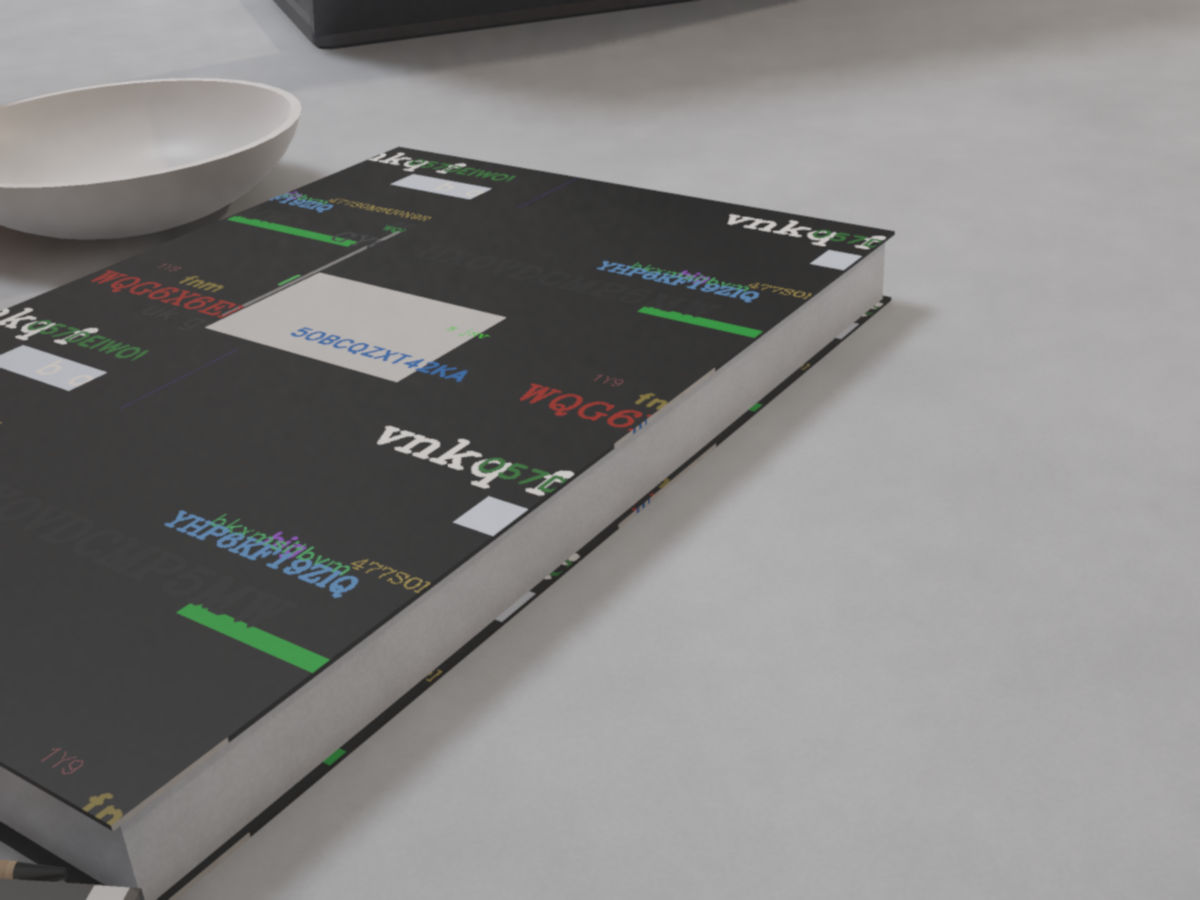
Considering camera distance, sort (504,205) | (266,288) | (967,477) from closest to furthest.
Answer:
(967,477), (266,288), (504,205)

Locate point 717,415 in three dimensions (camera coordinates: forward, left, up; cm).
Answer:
(29.3, -2.4, 0.7)

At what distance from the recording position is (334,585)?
0.730 ft

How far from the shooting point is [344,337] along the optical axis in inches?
12.03

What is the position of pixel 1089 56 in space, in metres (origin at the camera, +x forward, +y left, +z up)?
(0.548, -0.189, 0.152)

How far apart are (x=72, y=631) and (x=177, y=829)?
41 millimetres

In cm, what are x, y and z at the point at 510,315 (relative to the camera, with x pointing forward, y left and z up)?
(31.1, 2.0, 2.9)

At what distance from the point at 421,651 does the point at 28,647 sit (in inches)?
2.31

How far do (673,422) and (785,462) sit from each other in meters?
0.025

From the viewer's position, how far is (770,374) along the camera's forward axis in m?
0.309

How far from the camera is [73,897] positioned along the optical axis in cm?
15.2

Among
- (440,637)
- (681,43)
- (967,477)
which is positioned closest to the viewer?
(440,637)

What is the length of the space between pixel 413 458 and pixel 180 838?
8.6 cm

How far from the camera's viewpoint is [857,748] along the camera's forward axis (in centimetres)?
21.1

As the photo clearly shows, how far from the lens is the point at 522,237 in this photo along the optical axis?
0.354m

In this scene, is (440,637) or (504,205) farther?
(504,205)

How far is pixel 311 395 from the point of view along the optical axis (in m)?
0.282

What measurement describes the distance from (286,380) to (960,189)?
22.6 centimetres

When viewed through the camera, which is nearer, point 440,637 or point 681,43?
point 440,637

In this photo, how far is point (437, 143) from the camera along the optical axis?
490 millimetres

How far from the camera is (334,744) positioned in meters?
0.214

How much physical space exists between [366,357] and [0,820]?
123 millimetres
